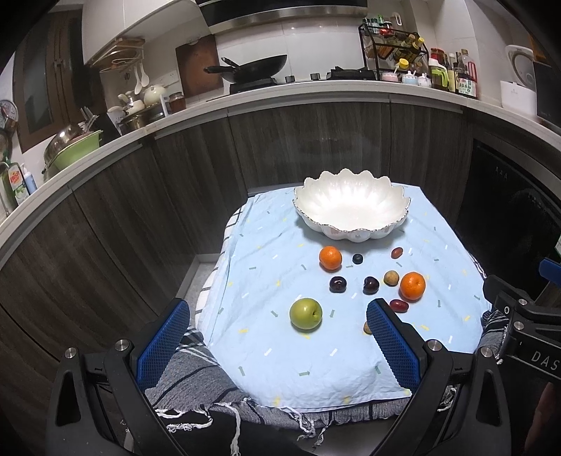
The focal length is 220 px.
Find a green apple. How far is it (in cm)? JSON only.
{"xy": [305, 313], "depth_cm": 29.3}
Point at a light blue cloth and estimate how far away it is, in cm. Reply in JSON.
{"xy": [281, 267], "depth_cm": 42.5}
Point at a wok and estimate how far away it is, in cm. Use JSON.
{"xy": [256, 68], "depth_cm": 70.8}
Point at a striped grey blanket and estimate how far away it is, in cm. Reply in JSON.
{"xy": [196, 379], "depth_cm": 21.1}
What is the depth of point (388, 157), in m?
0.710
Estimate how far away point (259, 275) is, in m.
0.413
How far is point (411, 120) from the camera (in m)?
0.598
